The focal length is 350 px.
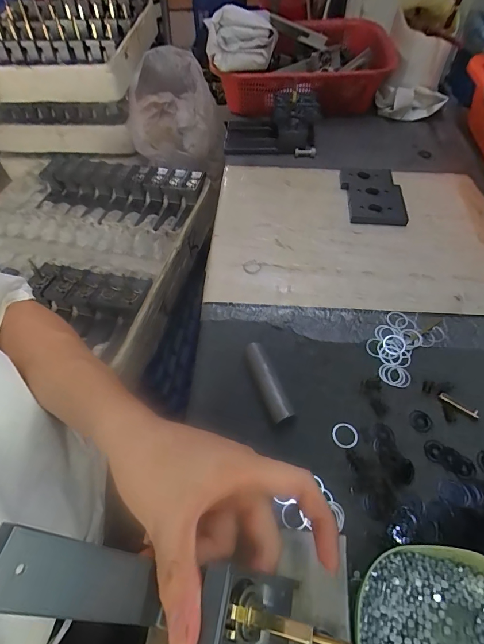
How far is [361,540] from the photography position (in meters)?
0.310

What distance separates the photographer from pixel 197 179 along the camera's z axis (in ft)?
2.691

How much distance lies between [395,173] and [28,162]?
1143mm

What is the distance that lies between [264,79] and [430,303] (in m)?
0.524

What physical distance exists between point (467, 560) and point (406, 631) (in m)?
0.074

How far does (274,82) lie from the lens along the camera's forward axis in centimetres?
66.0

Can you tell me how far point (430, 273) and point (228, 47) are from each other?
0.530 metres

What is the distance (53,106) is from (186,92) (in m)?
0.433

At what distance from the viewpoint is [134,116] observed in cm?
105.6

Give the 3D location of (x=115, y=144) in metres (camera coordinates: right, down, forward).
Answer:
(-0.389, -0.547, 1.082)

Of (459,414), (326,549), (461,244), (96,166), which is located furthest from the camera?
(96,166)

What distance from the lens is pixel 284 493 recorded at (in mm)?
223

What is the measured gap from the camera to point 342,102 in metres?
0.723

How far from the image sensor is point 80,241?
0.792 metres

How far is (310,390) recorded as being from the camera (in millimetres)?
387

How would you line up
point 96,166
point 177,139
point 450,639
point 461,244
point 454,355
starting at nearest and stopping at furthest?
point 450,639, point 454,355, point 461,244, point 96,166, point 177,139

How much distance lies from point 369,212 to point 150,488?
0.505m

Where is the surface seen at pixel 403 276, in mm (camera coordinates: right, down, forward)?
(220, -62, 480)

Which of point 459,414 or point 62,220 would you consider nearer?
point 459,414

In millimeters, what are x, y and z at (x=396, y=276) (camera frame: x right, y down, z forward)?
(212, -62, 479)

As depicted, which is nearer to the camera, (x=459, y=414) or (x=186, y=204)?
(x=459, y=414)

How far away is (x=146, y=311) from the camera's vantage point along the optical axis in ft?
2.005
